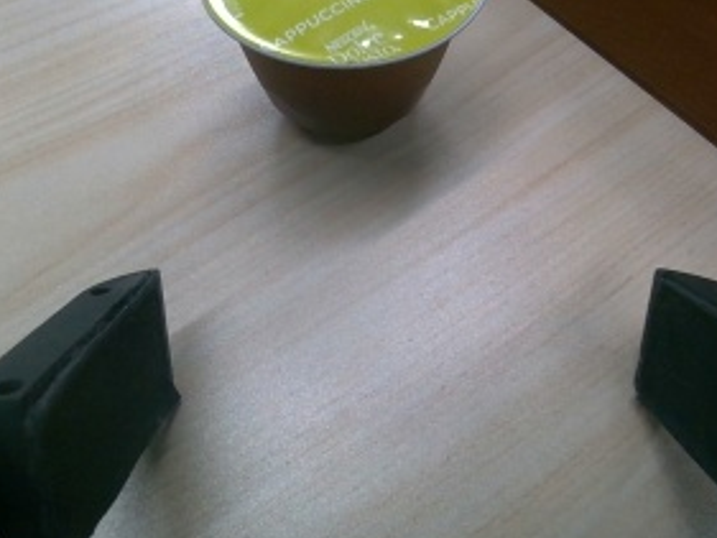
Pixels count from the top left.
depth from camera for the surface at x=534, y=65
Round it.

Roughly 14 centimeters.

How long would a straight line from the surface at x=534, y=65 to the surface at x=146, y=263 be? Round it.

My estimate is 11 centimeters.

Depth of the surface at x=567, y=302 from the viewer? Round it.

Roughly 11 centimeters from the viewpoint.

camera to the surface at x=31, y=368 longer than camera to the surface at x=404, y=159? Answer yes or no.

no

